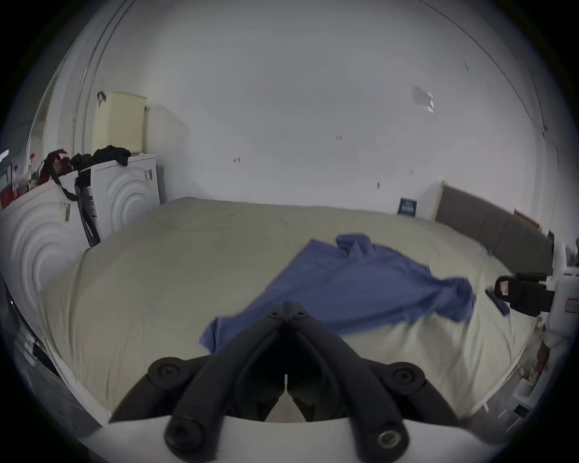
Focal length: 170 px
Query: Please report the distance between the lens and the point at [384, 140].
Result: Somewhere near 93.9 cm.
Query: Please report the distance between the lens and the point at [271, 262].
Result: Somewhere near 47.1 cm.
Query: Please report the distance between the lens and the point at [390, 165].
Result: Somewhere near 100.9 cm.
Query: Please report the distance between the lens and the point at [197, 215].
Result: Somewhere near 75.4 cm.
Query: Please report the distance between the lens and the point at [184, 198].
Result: Somewhere near 101.3 cm.
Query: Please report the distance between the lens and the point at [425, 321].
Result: Somewhere near 27.7 cm.
